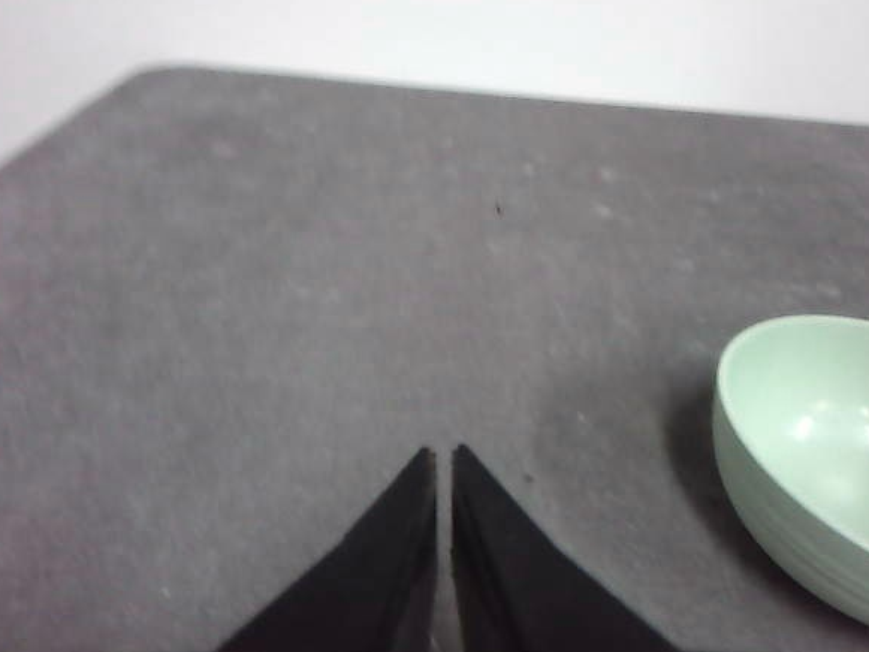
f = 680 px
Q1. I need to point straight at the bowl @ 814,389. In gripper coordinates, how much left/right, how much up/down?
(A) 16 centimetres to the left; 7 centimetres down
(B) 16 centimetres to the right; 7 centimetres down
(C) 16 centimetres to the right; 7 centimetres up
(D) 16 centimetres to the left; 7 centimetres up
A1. (B)

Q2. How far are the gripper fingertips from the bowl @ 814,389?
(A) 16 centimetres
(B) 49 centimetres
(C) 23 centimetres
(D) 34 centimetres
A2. (C)

